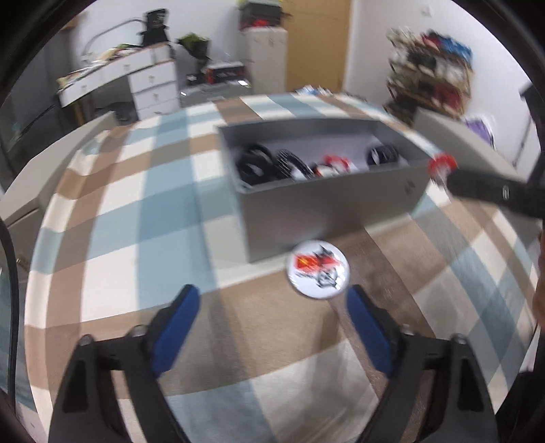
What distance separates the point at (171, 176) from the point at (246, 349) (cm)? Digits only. 20.0
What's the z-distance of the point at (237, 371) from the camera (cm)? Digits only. 10.0
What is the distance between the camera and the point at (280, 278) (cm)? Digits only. 14.0
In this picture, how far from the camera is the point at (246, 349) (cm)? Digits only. 10.9
